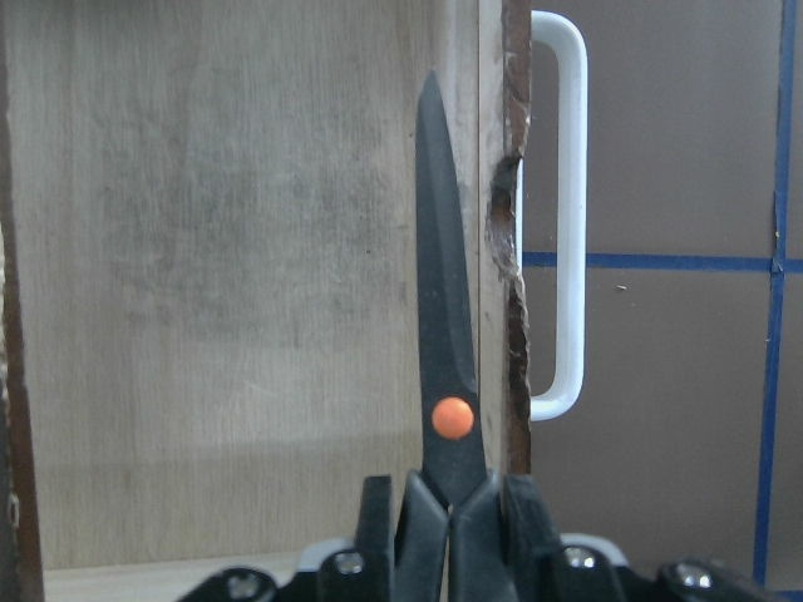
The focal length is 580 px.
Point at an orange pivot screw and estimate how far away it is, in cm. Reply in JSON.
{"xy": [453, 417], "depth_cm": 14.3}
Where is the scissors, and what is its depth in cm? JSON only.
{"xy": [478, 523], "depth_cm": 14.5}
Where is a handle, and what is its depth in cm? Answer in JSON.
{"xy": [553, 30], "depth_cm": 23.7}
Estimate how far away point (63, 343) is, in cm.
25.0
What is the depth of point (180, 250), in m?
0.254
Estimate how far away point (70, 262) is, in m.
0.248
